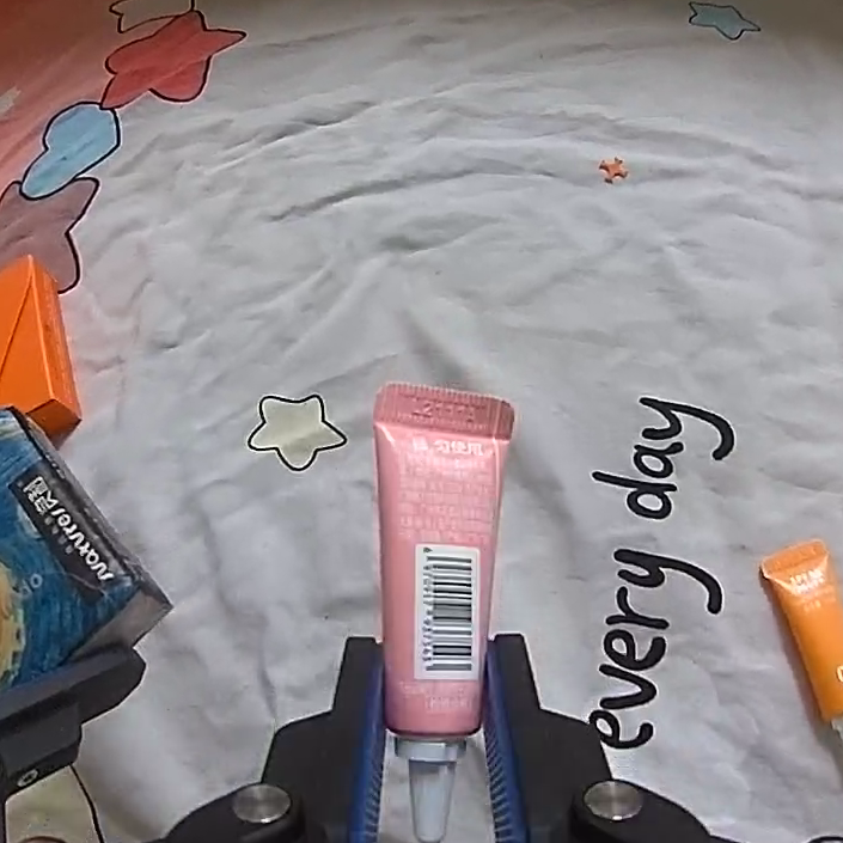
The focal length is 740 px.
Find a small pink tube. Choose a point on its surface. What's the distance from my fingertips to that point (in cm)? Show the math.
Where the fingertips would meet: pixel (436, 677), depth ≈ 12.9 cm
Small pink tube: pixel (438, 441), depth ≈ 12.5 cm
Ahead = object depth - fingertip depth = 12.5 - 12.9 = -0.4 cm
Right of the fingertips ≈ 0.0 cm
Down from the fingertips ≈ -4.2 cm
Straight-line distance = √(ahead² + right² + down²) = √((-0.4)² + 0.0² + (-4.2)²) = 4.2 cm
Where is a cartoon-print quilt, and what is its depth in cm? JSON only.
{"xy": [531, 31], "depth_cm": 29.7}
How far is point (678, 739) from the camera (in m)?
0.208
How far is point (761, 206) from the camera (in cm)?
25.6
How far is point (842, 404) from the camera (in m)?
0.230
